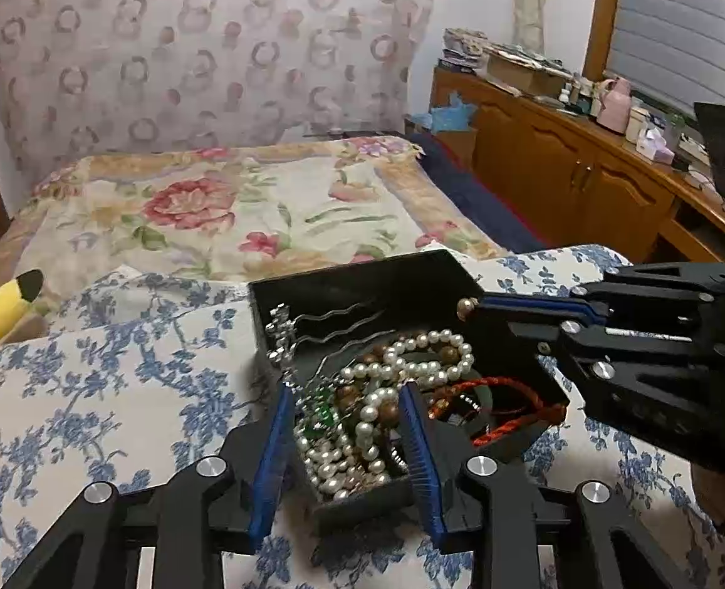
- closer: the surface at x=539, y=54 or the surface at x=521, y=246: The surface at x=521, y=246.
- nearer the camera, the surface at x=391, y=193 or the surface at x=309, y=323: The surface at x=309, y=323.
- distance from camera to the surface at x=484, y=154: 173.5 centimetres.
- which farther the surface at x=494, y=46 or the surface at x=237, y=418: The surface at x=494, y=46.
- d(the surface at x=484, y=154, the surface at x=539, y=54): 61.1 centimetres.
